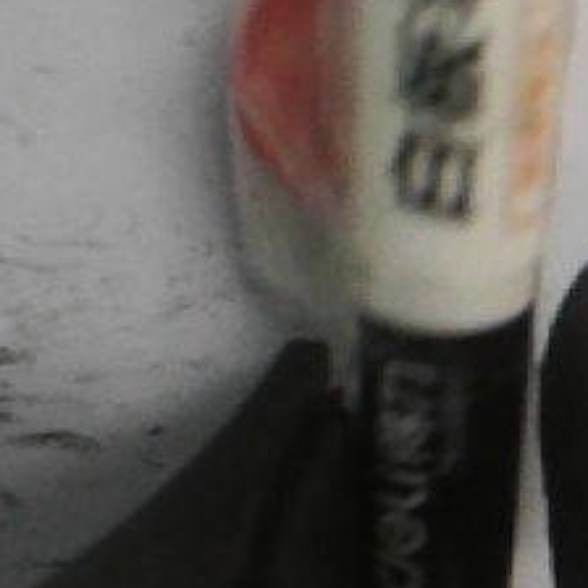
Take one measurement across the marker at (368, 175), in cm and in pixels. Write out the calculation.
Actual span ≈ 2.8 cm
Opposite edges: (238, 160), (548, 196)
Apparent span = sqrt((548 - 238)^2 + (196 - 160)^2) = 312 px
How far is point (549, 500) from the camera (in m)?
0.116
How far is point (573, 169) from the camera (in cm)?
12.4
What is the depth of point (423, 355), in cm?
10.7
